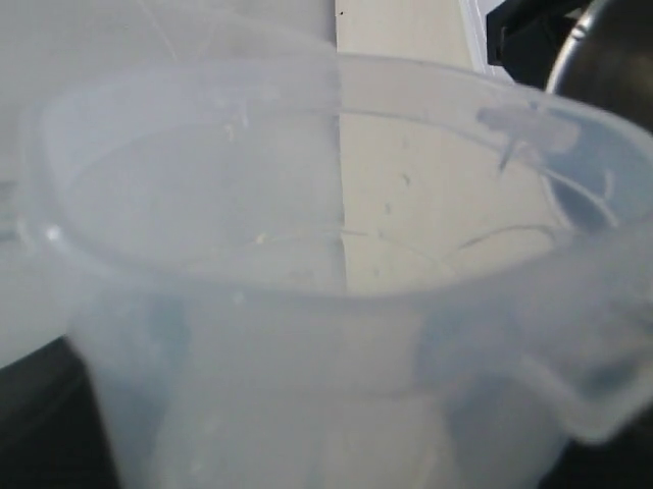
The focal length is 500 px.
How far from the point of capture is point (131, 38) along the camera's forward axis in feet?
1.744

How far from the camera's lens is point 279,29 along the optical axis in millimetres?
606

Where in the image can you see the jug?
[306,307]

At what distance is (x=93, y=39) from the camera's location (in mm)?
514

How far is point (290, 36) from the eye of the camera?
61.4cm

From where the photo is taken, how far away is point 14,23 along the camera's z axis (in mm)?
483

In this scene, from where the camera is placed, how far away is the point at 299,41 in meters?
0.625

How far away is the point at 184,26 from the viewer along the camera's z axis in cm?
56.1

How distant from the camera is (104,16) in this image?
1.725 ft
